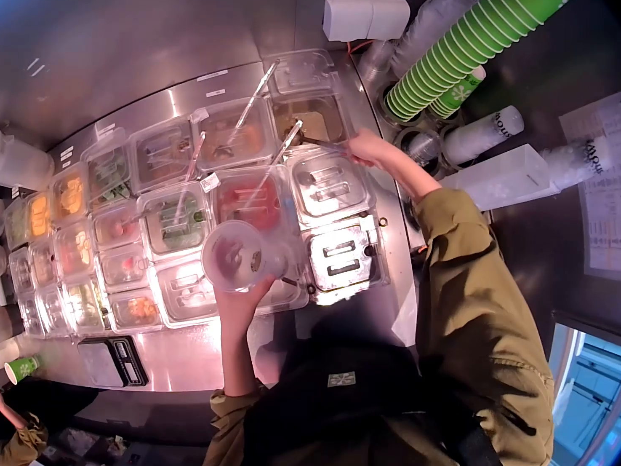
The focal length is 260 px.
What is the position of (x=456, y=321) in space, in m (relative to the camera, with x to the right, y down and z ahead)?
(0.176, 0.103, 0.260)

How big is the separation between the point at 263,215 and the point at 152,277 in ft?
0.98

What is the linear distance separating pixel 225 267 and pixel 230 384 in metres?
0.18

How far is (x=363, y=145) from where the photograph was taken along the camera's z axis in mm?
399

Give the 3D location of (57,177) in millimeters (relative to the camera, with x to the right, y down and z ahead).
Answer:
(-728, -171, 472)

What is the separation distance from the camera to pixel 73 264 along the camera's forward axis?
0.49 meters

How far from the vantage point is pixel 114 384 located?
46.1 centimetres

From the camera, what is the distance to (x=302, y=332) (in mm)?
562

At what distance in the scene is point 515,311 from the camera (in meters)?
0.20

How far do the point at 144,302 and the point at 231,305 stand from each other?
0.42 meters

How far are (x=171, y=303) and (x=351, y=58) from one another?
0.78 meters

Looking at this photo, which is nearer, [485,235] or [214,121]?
[485,235]

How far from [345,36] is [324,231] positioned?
45.5 centimetres

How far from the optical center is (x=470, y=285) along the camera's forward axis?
258 mm

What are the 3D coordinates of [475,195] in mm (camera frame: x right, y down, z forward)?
(312, -71, 415)

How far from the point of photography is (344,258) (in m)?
0.56

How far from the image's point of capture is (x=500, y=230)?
1.992 feet

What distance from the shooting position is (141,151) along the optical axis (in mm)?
511

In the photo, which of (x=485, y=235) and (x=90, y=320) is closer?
(x=485, y=235)

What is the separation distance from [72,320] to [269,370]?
0.59 m

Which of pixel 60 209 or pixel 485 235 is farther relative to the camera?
pixel 60 209
